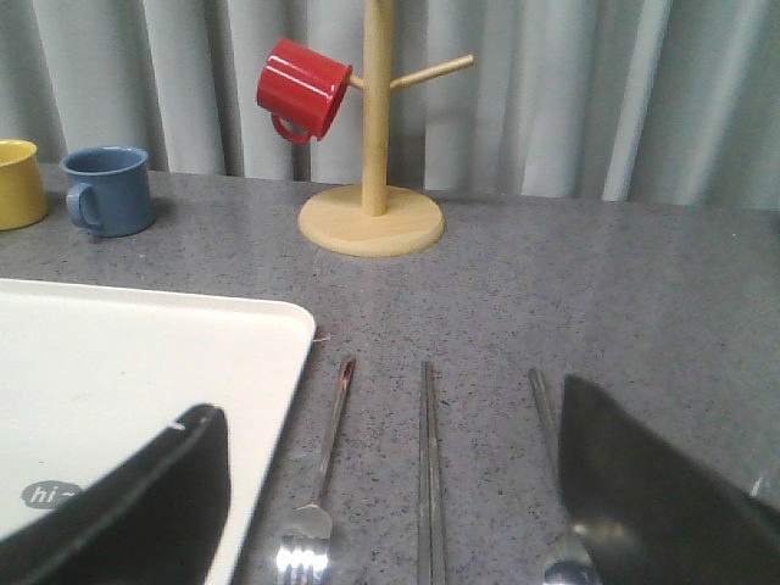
Laying a cloth over one half of the frame, right or left, which half leaves the part of the white plate at 104,365 uncovered? -> right
If the white plate at 104,365 is the target, which direction of camera turn would correct the aim, right or left? -> left
